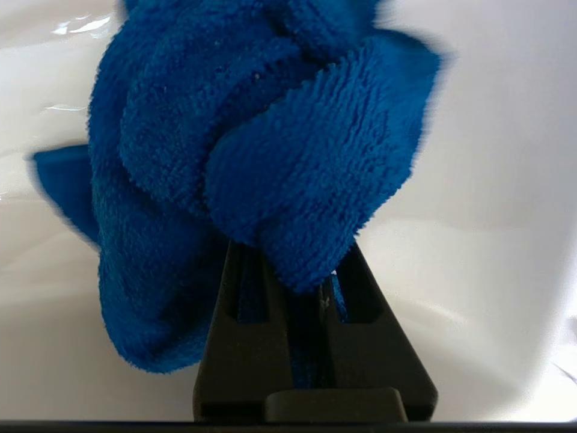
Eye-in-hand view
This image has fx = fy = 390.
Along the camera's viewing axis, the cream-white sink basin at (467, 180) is 0.235 m out.
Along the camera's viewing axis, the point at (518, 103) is 0.235 m out.
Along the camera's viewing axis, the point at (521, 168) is 0.254 m out.
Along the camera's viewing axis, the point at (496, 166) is 0.244 m out.
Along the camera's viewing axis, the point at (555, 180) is 0.274 m out.
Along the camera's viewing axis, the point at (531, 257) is 0.286 m out.
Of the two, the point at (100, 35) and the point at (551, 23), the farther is the point at (551, 23).
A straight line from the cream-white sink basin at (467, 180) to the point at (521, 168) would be 0.046 m long.
